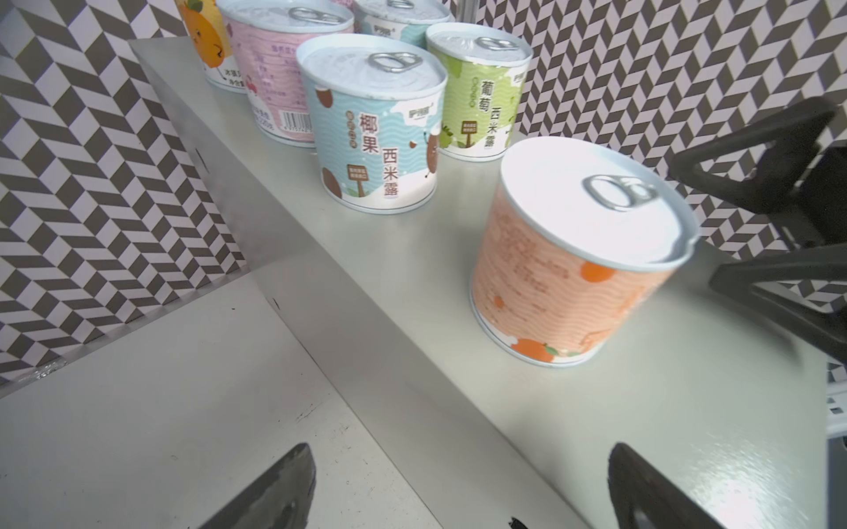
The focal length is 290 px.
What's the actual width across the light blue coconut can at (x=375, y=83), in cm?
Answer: To fit around the light blue coconut can at (x=375, y=83), the fingers should spread 6.7 centimetres.
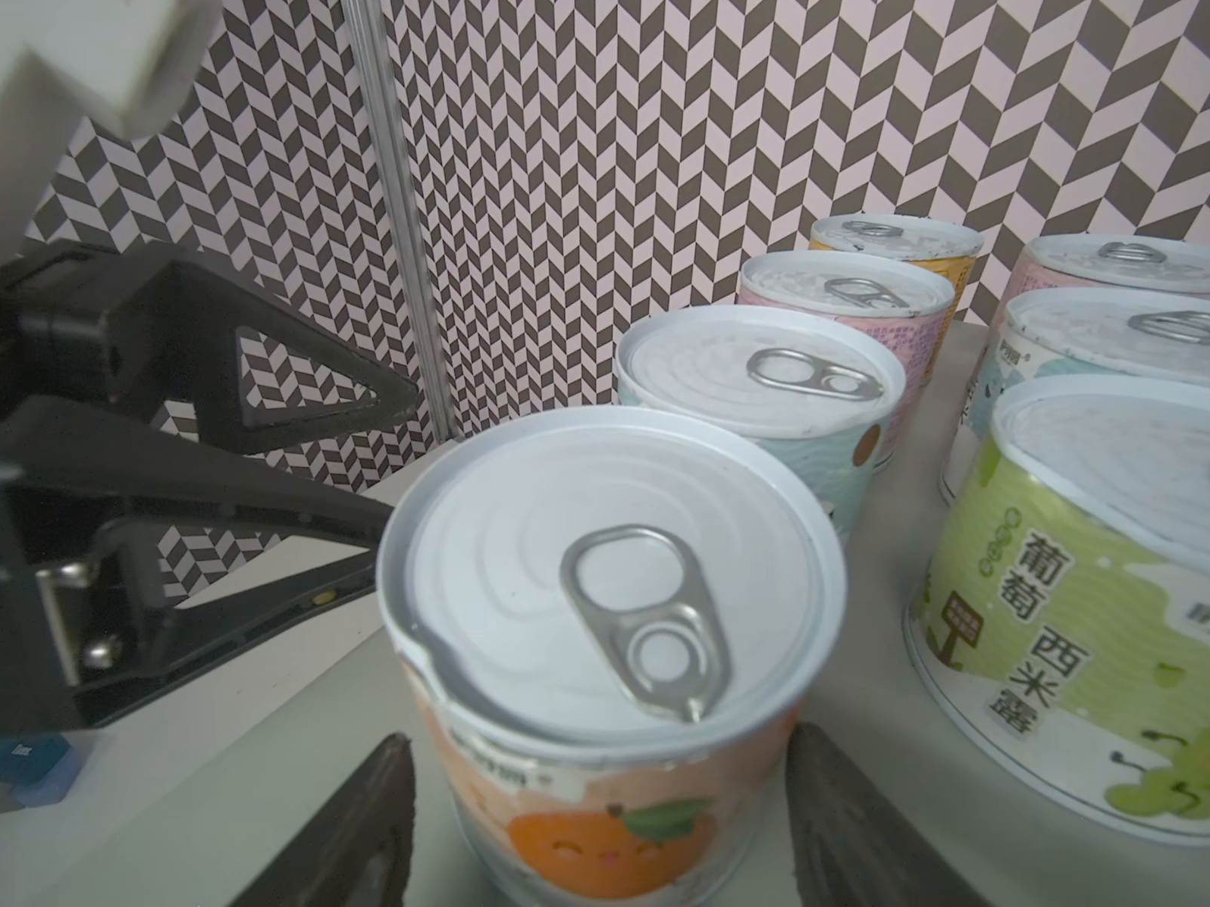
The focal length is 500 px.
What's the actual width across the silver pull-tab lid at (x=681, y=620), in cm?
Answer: To fit around the silver pull-tab lid at (x=681, y=620), the fingers should spread 1.8 centimetres.
